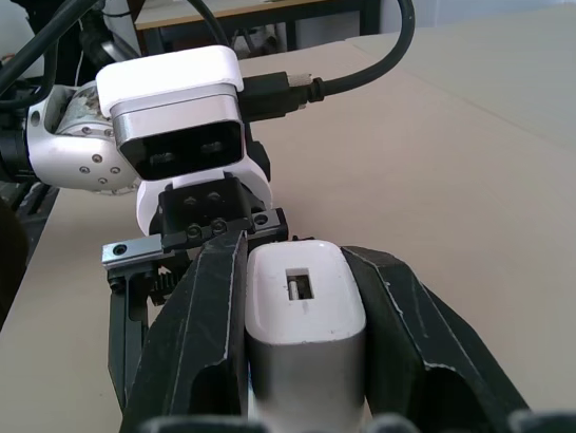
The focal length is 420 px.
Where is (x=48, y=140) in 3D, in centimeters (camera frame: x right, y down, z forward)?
(-13.5, -4.3, 22.5)

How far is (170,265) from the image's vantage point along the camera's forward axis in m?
0.16

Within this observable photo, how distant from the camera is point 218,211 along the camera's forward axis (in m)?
0.17

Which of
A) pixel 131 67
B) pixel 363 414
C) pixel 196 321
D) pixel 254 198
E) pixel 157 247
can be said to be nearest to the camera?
pixel 196 321

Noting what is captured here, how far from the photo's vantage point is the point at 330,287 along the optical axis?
8.1cm

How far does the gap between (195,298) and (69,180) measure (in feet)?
0.68

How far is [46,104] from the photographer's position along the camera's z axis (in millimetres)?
228

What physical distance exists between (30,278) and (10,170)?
0.246 ft

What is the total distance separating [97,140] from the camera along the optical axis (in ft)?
0.74

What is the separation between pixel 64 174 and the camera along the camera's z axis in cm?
23.5

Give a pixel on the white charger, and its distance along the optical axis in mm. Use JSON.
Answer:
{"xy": [304, 325], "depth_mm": 74}

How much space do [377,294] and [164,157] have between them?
3.82 inches

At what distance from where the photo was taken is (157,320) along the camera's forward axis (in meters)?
0.06

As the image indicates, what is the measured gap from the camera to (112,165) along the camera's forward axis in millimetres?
234

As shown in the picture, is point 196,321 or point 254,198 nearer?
point 196,321

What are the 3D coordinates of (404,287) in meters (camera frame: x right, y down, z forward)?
(0.020, 0.012, 0.072)

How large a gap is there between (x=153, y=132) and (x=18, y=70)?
0.07 meters

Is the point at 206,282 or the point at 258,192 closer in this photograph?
the point at 206,282
